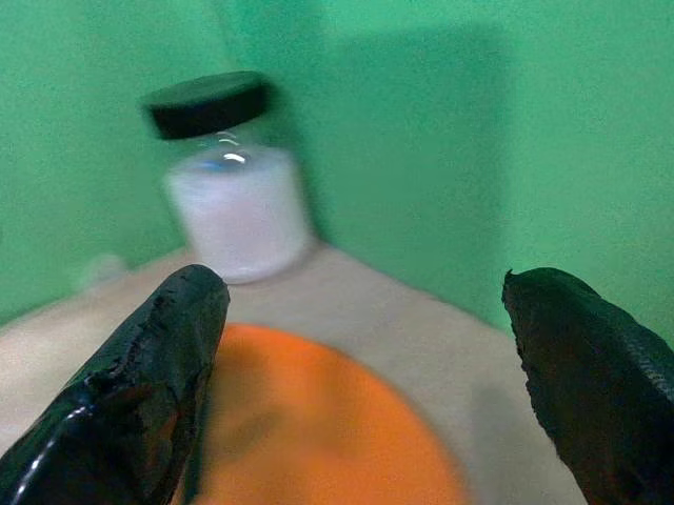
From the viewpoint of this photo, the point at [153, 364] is 2.6 inches away.
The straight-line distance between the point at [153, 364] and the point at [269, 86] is 11.7 inches.
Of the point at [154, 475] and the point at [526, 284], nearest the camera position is the point at [154, 475].
